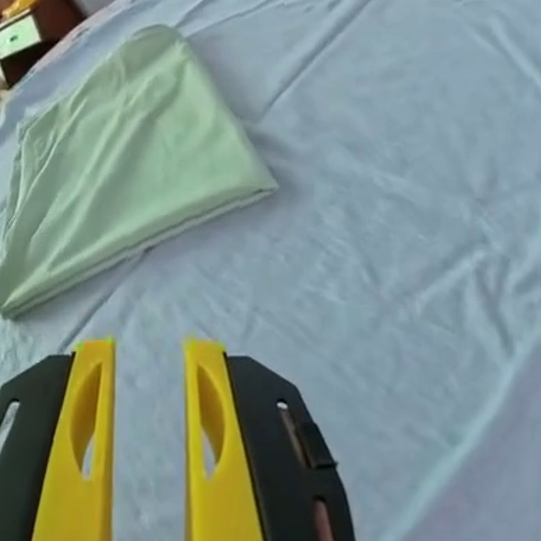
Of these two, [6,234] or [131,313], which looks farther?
[6,234]

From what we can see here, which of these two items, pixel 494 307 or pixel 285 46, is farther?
pixel 285 46

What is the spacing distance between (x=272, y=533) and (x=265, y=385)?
0.042 meters

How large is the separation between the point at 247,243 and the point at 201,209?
51mm

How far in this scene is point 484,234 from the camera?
10.51 inches

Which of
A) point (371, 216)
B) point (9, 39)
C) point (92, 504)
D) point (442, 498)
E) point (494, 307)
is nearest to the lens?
point (92, 504)

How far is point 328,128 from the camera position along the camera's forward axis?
35.5 cm

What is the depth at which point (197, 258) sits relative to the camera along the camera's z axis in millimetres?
313

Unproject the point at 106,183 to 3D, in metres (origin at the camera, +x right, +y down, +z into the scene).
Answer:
(-0.161, -0.094, 0.375)

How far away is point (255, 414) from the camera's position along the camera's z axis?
3.48 inches

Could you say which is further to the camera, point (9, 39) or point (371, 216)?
point (9, 39)

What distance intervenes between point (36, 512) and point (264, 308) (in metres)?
0.226

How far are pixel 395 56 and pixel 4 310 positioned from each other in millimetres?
485

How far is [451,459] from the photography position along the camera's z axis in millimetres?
196

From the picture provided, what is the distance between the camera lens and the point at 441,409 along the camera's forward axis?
8.39 inches

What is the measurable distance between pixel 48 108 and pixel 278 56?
1.140ft

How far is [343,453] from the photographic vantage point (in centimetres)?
21.1

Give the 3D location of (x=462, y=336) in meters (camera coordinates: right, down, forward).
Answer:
(0.121, 0.035, 0.233)

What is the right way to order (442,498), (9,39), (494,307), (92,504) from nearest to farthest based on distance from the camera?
(92,504)
(442,498)
(494,307)
(9,39)

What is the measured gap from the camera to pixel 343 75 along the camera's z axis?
39.4cm

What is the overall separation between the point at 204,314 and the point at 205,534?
0.753 ft

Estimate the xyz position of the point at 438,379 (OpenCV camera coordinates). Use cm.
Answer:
(10.3, 5.9, 22.3)

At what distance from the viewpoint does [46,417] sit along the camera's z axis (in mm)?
73
